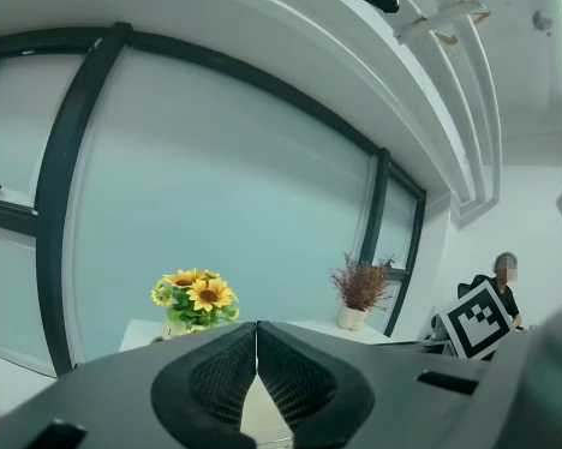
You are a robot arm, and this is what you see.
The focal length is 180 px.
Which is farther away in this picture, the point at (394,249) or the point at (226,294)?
the point at (394,249)
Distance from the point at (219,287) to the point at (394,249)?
64.3 inches
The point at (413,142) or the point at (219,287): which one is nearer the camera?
the point at (219,287)
